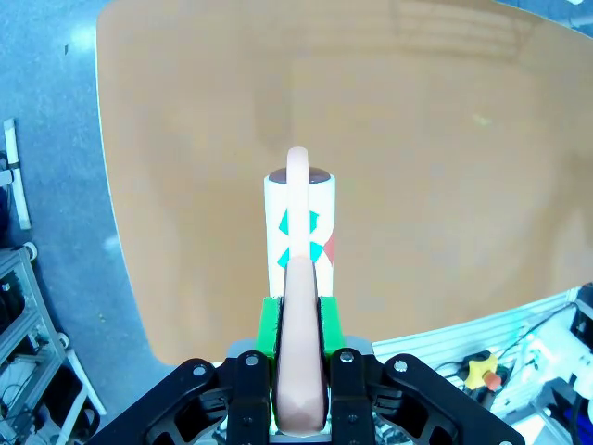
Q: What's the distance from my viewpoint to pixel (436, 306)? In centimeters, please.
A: The camera is 55.6 cm from pixel (436, 306).
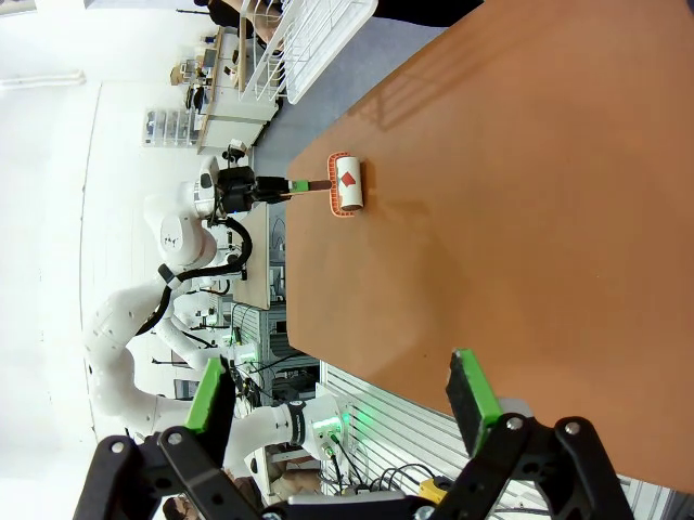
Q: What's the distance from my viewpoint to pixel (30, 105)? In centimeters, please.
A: The camera is 276.3 cm from pixel (30, 105).
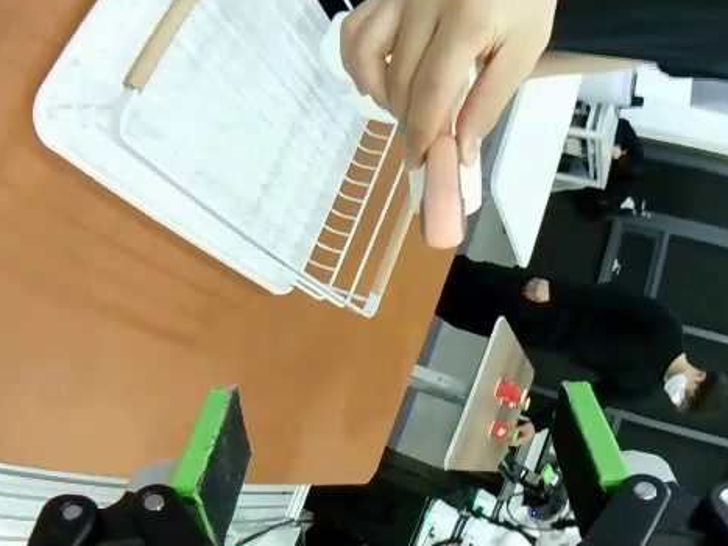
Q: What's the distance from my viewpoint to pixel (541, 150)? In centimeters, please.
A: The camera is 157.9 cm from pixel (541, 150).
